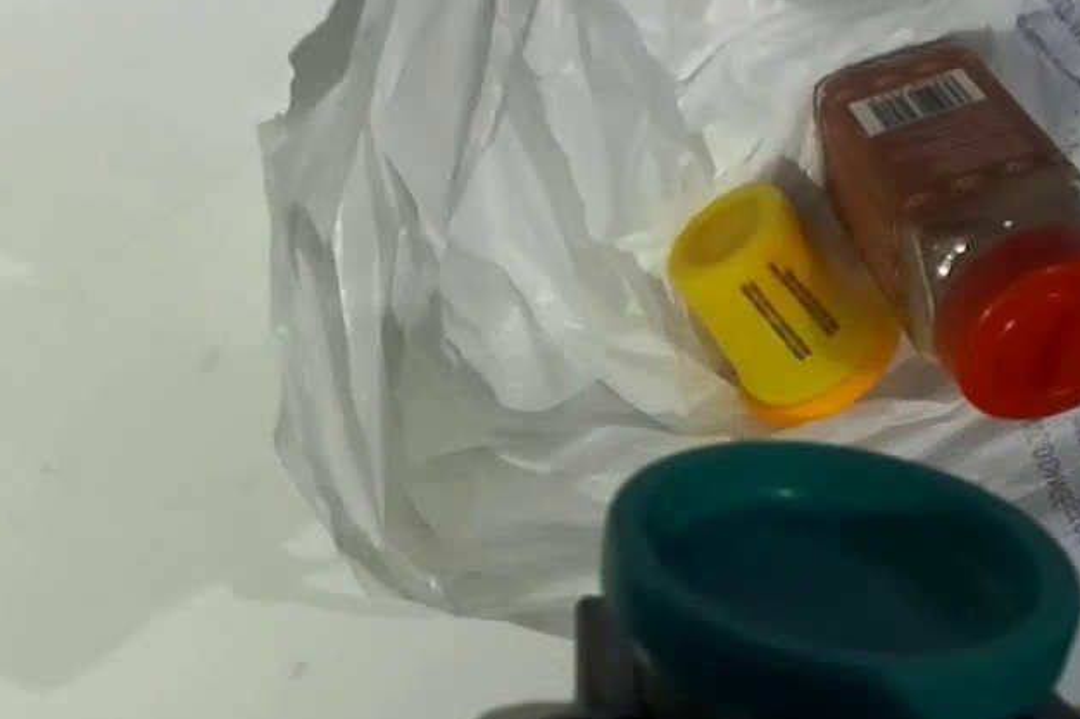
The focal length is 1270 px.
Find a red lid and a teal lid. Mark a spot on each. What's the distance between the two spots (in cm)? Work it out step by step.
Red lid: at (1046, 309), depth ≈ 27.2 cm
Teal lid: at (839, 593), depth ≈ 14.2 cm
Offset in the image plane ≈ 9.1 cm
Depth offset = 27.2 - 14.2 = 13.0 cm
Straight-line distance = sqrt(offset in the image plane^2 + depth offset^2) = sqrt(9.1^2 + 13.0^2) = 15.9 cm
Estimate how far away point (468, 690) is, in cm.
52.1
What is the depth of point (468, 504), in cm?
36.3
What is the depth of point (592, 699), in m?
0.139
